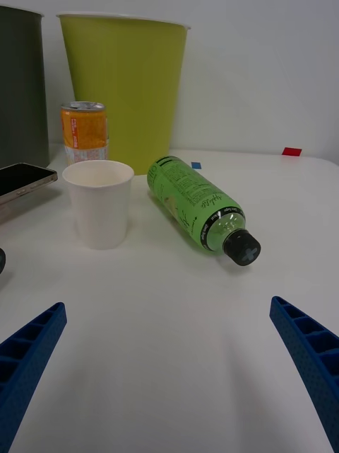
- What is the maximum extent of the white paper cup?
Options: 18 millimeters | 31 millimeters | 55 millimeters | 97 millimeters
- 97 millimeters
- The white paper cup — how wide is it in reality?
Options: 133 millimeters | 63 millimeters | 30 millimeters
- 63 millimeters
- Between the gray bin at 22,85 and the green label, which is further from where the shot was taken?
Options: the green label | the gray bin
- the gray bin
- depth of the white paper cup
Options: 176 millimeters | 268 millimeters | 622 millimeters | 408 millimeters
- 268 millimeters
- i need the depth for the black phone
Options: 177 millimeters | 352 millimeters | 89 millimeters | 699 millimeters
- 352 millimeters
